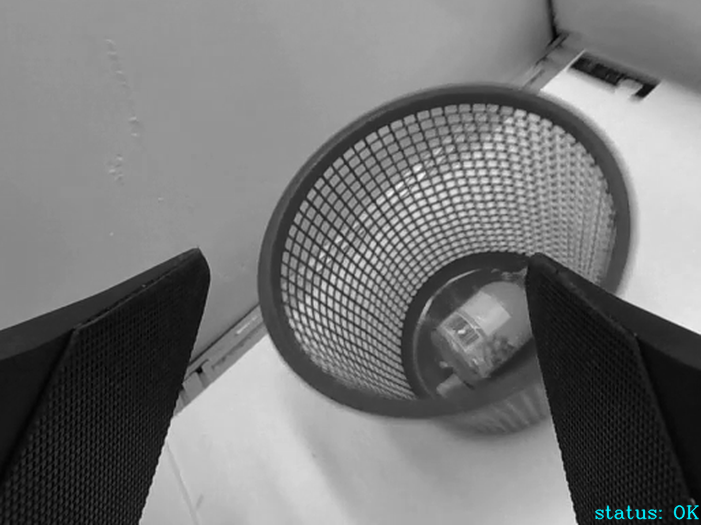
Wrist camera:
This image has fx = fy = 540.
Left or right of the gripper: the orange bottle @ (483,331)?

Right.

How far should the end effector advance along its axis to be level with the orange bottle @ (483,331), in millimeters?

Roughly 126 mm.

